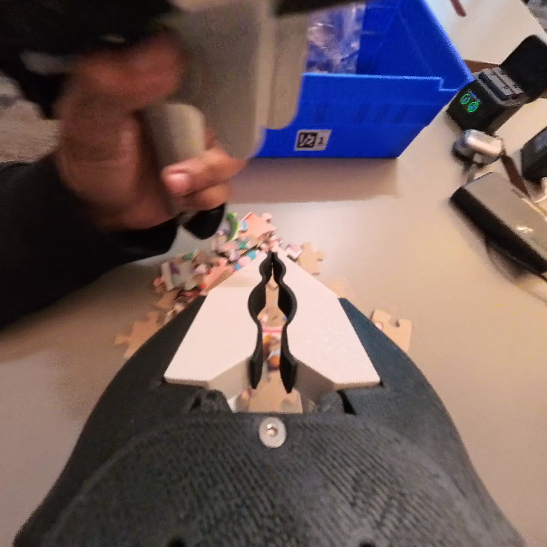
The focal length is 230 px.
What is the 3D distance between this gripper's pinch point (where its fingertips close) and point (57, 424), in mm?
219

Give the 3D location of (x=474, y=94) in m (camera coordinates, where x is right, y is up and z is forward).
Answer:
(0.290, 0.258, 0.331)

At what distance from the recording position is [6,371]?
19.2cm

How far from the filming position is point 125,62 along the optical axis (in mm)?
77

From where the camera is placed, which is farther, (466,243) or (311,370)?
(466,243)

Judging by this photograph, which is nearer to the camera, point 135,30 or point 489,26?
point 135,30

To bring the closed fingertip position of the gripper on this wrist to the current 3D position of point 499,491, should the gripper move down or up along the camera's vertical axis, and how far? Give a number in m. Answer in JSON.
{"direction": "down", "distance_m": 0.194}

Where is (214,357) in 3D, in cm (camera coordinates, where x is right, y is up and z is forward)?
(-1.8, -2.6, 7.0)

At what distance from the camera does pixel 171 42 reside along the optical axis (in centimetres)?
7.5

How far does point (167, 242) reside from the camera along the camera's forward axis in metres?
0.19

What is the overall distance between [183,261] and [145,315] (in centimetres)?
6.3

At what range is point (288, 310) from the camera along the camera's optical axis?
0.339 ft

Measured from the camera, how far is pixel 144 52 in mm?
75

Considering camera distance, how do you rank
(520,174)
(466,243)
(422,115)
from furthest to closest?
(520,174)
(466,243)
(422,115)

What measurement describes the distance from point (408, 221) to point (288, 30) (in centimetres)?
24.5

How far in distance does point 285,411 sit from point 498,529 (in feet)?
0.58

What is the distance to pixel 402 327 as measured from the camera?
0.763 feet

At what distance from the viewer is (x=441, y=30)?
25.7 centimetres

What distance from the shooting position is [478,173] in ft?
1.07

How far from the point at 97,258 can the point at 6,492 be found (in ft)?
0.59

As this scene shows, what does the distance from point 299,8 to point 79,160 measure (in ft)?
0.40

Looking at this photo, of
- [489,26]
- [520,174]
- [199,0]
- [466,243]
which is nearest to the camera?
[199,0]

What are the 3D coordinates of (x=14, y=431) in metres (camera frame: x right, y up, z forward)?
(-0.200, -0.122, 0.177)

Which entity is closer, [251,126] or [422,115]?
[251,126]

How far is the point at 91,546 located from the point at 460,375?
0.934 feet

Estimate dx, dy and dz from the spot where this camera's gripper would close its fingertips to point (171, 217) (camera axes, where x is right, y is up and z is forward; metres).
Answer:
(-0.077, 0.028, 0.021)

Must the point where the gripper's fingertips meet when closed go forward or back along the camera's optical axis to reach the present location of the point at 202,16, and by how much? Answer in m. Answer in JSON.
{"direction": "back", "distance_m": 0.086}
